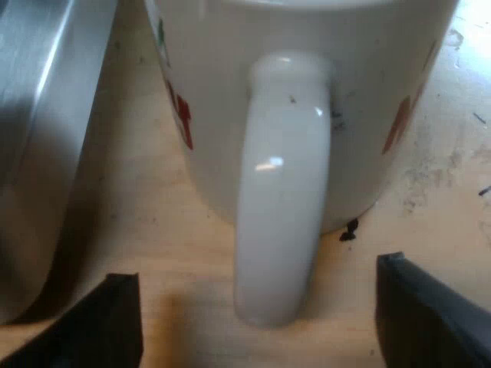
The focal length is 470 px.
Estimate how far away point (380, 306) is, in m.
0.12
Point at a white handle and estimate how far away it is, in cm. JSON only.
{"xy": [285, 155], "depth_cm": 8.7}
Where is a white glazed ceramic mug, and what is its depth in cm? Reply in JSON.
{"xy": [268, 77], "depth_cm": 9.7}
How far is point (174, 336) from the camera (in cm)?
15.1
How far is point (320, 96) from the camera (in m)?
0.09
